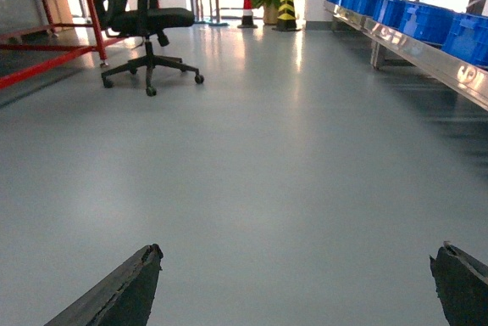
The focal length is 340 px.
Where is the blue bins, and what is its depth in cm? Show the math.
Pixel: (444, 26)
Edge pixels: (419, 40), (431, 5)
Apparent size = √((431 − 419)² + (40 − 5)²) = 37 px
Physical size ≈ 17.8 cm
Depth = focal length × physical size ÷ apparent size = 340 × 17.8 ÷ 37 = 163.6 cm
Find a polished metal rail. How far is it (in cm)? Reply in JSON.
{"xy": [461, 73], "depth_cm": 124.3}
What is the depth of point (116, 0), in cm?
192.4
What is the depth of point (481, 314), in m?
0.079
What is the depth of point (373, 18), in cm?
231.8
